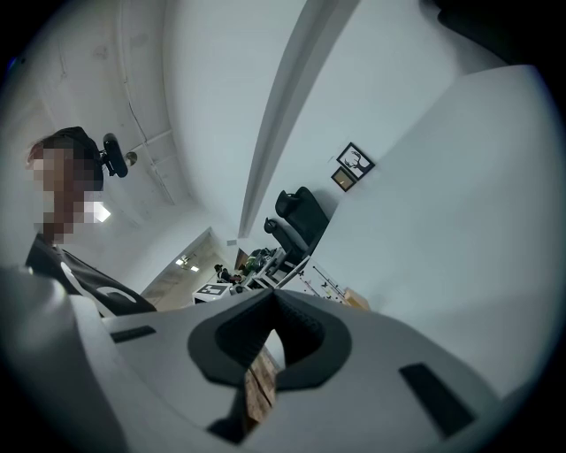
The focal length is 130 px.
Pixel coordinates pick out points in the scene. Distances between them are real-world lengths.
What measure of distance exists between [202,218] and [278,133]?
2.382 metres

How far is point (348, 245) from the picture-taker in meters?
0.384

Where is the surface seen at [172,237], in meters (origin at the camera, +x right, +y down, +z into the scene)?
(-2.084, 0.220, 2.153)

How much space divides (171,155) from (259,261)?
2.164m

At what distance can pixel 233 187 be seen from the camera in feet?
4.508

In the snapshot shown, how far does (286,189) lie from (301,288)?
1.074m

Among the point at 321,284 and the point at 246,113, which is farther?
the point at 246,113

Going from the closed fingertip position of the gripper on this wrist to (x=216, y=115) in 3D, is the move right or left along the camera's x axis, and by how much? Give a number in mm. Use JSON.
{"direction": "left", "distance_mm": 507}

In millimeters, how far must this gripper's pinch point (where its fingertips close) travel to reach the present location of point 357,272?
239

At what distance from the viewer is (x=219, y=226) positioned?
2591 mm

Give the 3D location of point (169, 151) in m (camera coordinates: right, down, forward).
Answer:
(-1.683, -1.124, 1.520)

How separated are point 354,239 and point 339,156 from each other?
61.1 centimetres

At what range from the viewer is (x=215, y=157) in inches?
47.76

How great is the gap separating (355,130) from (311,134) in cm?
26.7

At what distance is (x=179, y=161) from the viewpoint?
1768 millimetres

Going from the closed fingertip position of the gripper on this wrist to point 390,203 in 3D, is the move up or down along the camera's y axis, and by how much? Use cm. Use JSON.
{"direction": "up", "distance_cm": 11.7}

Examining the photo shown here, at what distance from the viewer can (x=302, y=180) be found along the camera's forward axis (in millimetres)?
1014

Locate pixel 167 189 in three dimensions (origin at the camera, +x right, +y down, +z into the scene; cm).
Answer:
(-208.6, -67.0, 199.4)

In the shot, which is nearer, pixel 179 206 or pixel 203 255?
pixel 179 206

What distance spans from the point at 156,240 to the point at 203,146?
6.886 feet

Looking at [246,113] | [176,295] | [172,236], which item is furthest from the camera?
[176,295]

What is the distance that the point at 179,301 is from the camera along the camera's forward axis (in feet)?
12.217

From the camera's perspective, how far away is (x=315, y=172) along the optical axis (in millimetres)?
914

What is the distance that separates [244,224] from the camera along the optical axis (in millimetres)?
2106

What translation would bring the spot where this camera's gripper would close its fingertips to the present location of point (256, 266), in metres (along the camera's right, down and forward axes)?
(-0.352, 0.559, 1.841)

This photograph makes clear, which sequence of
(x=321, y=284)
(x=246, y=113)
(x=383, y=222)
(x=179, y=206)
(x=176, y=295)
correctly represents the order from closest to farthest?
(x=321, y=284) → (x=383, y=222) → (x=246, y=113) → (x=179, y=206) → (x=176, y=295)

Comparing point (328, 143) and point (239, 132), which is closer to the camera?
point (328, 143)
